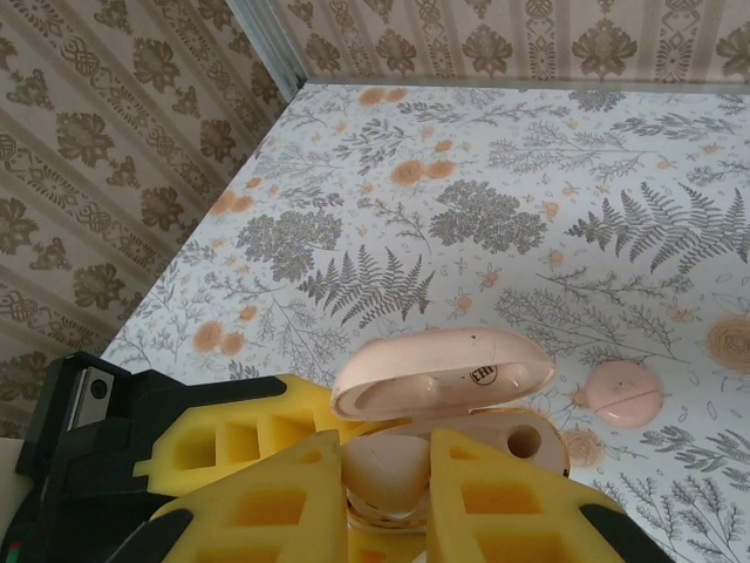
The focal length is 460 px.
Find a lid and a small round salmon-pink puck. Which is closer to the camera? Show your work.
Lid: at (430, 374), depth ≈ 9.9 cm
Small round salmon-pink puck: at (624, 393), depth ≈ 32.8 cm
Depths: 9.9 < 32.8
Answer: lid
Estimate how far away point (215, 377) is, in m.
0.495
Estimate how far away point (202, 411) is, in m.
0.130
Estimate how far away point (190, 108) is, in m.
0.679
